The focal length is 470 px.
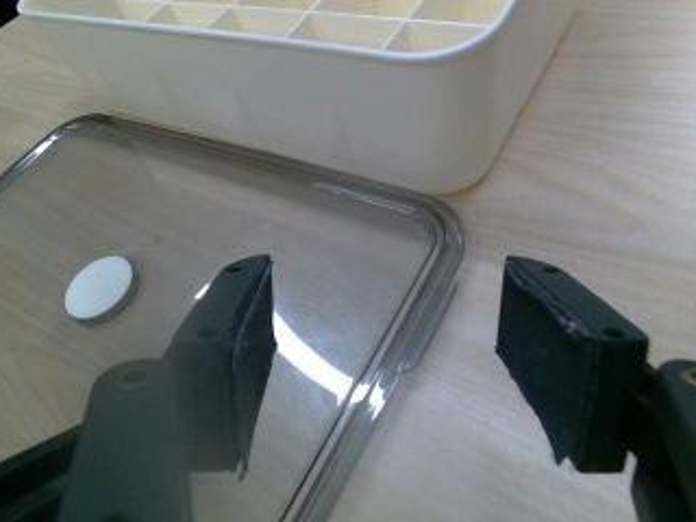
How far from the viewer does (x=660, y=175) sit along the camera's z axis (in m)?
0.202

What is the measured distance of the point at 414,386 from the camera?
0.562 ft

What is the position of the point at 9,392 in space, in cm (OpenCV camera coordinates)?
(-15.0, 5.8, 20.7)

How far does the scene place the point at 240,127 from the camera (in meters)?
0.248

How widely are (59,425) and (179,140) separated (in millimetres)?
173

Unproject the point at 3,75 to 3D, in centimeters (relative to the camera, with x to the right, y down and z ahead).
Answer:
(-30.9, -16.7, 41.8)

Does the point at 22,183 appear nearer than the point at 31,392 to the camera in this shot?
No

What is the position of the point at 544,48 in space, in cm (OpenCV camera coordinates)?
(9.6, -10.4, 23.0)

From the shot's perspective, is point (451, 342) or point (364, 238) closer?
point (451, 342)

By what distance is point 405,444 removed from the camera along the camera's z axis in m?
0.160

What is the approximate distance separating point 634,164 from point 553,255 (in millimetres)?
62

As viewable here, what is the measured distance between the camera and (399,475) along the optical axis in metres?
0.155

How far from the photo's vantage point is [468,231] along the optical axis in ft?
0.677

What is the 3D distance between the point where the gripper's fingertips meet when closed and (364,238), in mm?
103

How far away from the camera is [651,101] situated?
228mm

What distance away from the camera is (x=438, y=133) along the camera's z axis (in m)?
0.185

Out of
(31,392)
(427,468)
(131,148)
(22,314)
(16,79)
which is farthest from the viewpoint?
(16,79)

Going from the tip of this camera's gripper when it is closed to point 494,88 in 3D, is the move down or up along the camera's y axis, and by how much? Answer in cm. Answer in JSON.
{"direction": "up", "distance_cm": 7.1}

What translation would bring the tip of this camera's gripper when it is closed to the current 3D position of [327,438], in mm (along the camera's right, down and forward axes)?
(-15, 56, 53)

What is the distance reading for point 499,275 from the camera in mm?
191

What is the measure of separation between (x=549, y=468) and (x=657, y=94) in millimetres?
189

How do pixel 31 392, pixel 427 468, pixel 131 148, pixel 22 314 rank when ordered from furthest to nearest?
pixel 131 148, pixel 22 314, pixel 31 392, pixel 427 468

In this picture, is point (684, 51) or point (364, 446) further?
point (684, 51)

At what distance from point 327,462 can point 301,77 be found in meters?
0.147

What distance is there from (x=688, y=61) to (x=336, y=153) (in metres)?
0.184

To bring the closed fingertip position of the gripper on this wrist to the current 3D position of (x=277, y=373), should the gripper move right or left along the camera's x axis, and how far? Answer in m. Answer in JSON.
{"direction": "left", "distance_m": 0.036}

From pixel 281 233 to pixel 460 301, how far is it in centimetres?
9.0
